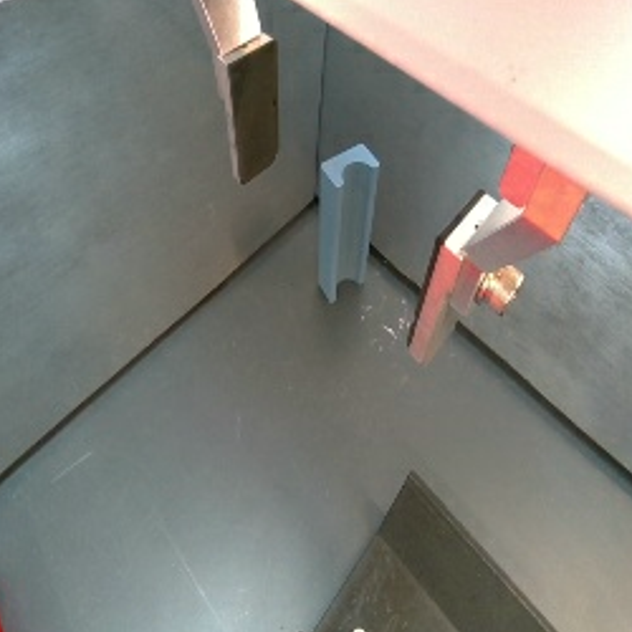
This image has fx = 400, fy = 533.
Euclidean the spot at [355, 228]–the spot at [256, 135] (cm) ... 17.8
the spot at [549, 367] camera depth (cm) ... 30.4
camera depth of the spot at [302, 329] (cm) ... 34.6
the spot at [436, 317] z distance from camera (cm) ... 12.8
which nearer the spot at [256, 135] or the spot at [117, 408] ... spot at [256, 135]
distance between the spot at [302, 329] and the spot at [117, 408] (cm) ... 15.7
